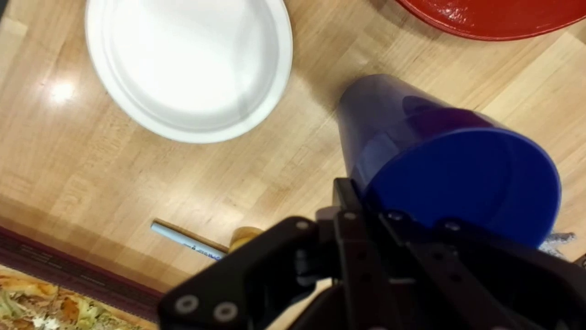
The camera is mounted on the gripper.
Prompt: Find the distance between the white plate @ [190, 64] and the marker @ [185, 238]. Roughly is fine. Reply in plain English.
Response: Straight line: 18 centimetres.

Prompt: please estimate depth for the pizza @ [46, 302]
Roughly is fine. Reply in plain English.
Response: Looks like 37 centimetres.

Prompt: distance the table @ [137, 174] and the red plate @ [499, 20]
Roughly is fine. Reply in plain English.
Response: Estimated: 33 centimetres.

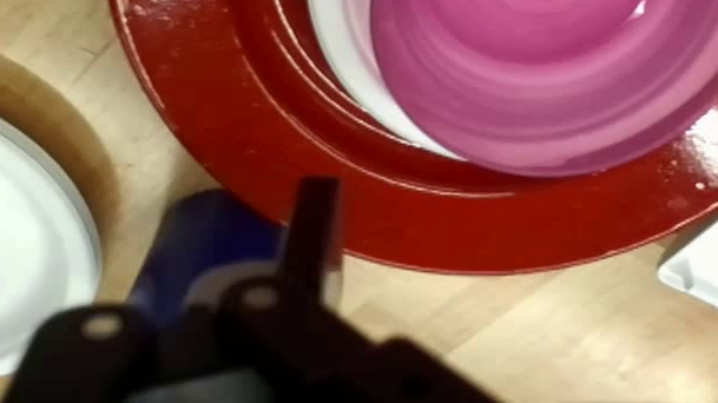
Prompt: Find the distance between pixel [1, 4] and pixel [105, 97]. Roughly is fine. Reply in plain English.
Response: Straight line: 5 centimetres.

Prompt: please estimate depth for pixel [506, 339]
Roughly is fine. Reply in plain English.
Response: Looks like 41 centimetres.

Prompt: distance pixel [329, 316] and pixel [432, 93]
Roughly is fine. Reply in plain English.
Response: Estimated: 18 centimetres.

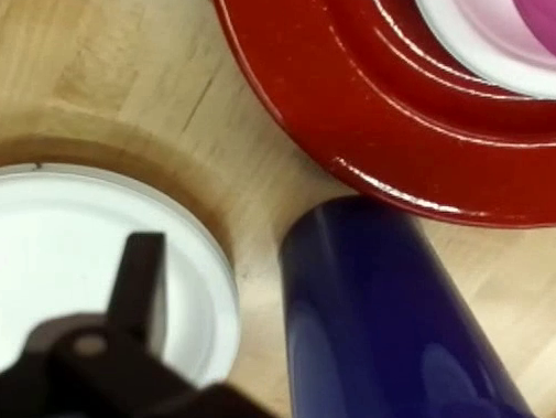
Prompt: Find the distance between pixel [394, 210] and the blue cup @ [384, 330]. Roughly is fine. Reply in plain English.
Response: Straight line: 8 centimetres.

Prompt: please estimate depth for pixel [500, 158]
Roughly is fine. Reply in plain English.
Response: Looks like 32 centimetres.

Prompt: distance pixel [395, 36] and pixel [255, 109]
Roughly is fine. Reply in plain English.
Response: Estimated: 6 centimetres.

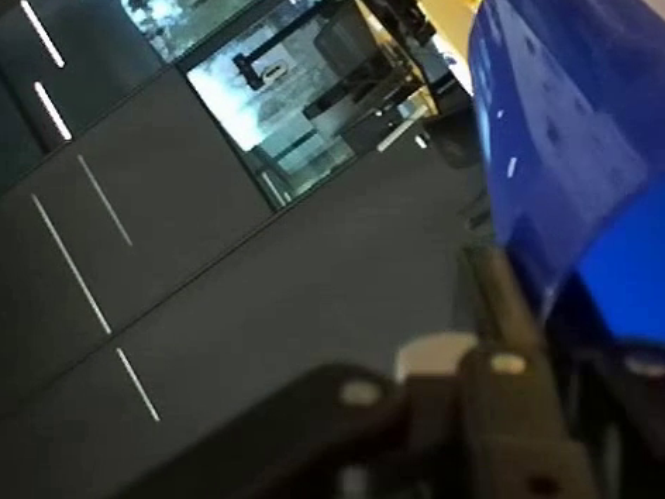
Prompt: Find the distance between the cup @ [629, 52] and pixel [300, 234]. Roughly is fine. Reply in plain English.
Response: Straight line: 543 centimetres.

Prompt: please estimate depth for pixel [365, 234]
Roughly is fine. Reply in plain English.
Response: Looks like 560 centimetres.

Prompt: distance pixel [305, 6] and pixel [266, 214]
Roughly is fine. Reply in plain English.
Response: Estimated: 125 centimetres.

